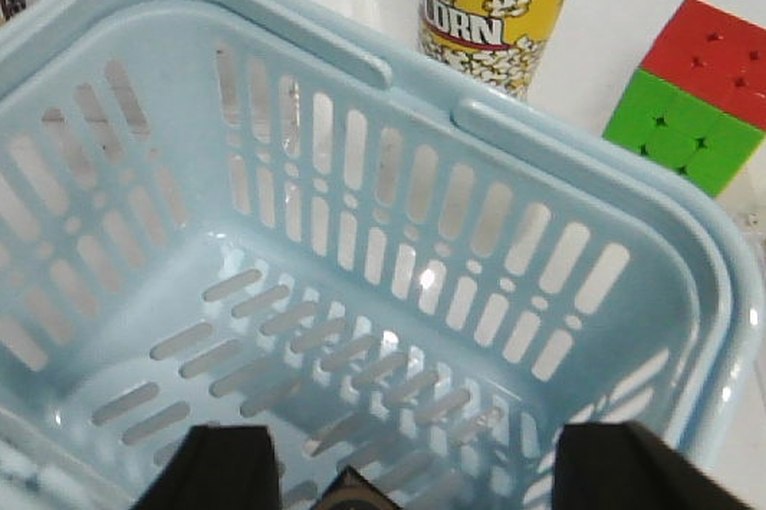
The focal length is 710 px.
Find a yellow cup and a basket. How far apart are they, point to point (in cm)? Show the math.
Yellow cup: at (487, 9), depth: about 43.8 cm
Basket: at (229, 210), depth: about 44.9 cm
Gap across the image: about 20.3 cm
Depth gap = 44.9 - 43.8 = 1.1 cm
Total distance = sqrt(gap across the image^2 + depth gap^2) = sqrt(20.3^2 + 1.1^2) = 20.3 cm
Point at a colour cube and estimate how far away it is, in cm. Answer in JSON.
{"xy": [702, 101], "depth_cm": 43.6}
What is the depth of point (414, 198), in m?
0.35
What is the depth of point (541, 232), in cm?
31.8
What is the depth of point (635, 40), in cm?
59.6
